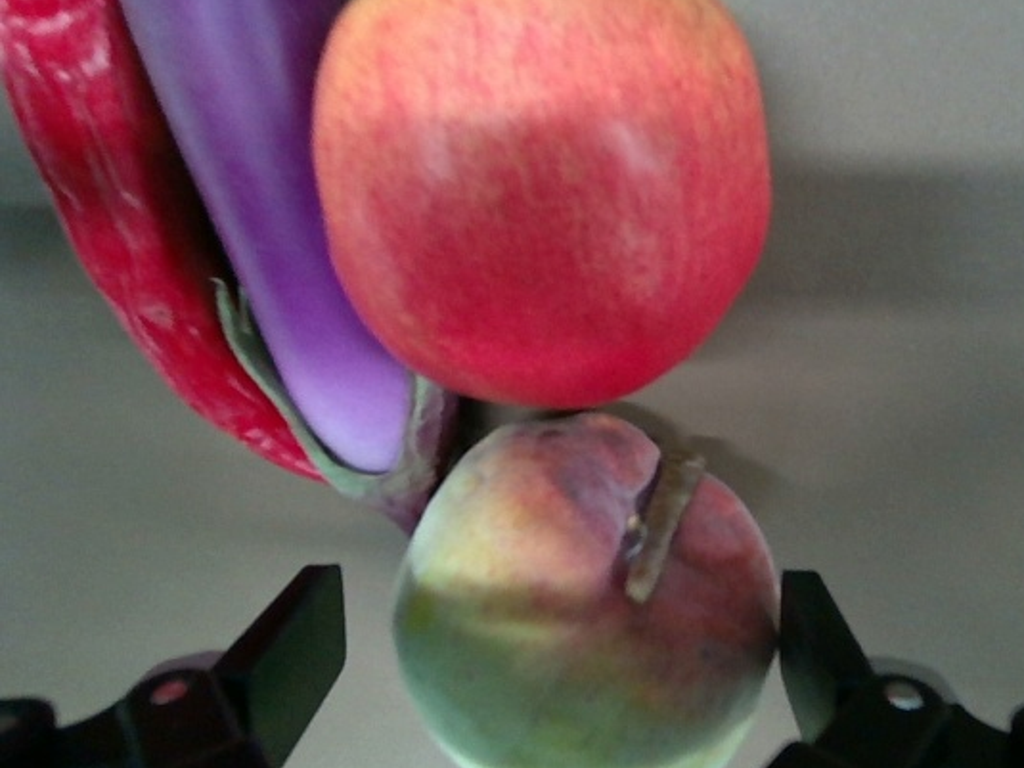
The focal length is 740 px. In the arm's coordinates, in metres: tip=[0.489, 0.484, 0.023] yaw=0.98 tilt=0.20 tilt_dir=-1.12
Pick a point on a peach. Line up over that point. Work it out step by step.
Peach: pixel (550, 657)
Going straight down, the gripper lands at: (568, 586)
Offset right in the picture ~ 0.003 m
Offset up in the picture ~ 0.014 m (measured parallel to the ground, though from here the point appears below the landing spot)
Picture right, in the arm's axes = (cos(yaw), sin(yaw)) = (cos(0.98), sin(0.98)) = (0.557, 0.830)
Picture up, in the arm's axes = (-sin(yaw), cos(yaw)) = (-0.830, 0.557)
Move = offset right * picture right + offset up * picture up = 0.003 * (0.557, 0.830) + 0.014 * (-0.830, 0.557) = (-0.010, 0.010) m
New position = tip + move = (0.489, 0.484) + (-0.010, 0.010) = (0.479, 0.494) m
Distance to move = sqrt((-0.010)**2 + 0.010**2) = 0.014 m
Lined up already (within 0.02 m)? 0.014 < 0.02, so yes
